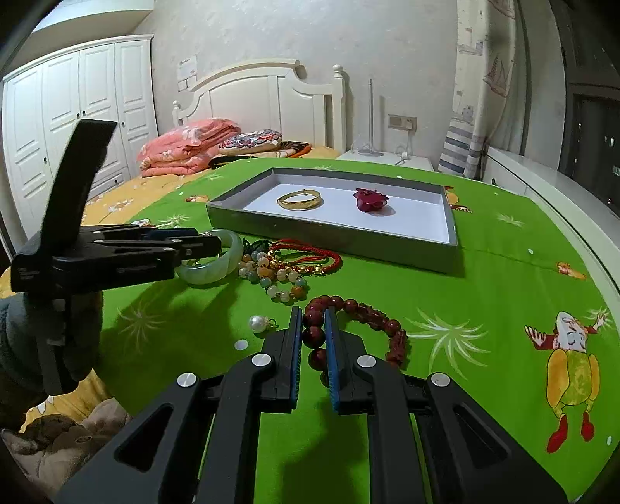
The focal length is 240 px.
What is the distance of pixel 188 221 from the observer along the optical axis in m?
0.325

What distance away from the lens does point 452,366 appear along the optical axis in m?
0.128

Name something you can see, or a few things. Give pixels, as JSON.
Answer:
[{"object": "dark red bead bracelet", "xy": [349, 306]}, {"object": "bangle", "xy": [217, 267]}]

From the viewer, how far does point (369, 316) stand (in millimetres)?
164

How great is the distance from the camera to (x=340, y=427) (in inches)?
4.25

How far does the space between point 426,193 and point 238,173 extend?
39.9cm

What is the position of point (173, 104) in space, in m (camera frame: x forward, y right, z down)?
(1.638, -1.312, -1.438)

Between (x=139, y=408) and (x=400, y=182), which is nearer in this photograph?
(x=139, y=408)

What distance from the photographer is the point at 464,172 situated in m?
0.793

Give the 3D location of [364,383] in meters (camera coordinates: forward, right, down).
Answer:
(0.067, 0.017, 0.040)

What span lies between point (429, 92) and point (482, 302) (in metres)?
1.391

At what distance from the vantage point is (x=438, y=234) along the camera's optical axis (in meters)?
0.251

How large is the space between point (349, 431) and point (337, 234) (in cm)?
16.7

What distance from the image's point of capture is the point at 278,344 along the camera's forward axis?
3.45 inches

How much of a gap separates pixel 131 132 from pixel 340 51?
199.1 centimetres

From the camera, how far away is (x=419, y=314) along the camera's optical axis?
6.66 inches

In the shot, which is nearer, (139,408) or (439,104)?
(139,408)

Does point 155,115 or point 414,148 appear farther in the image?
point 155,115
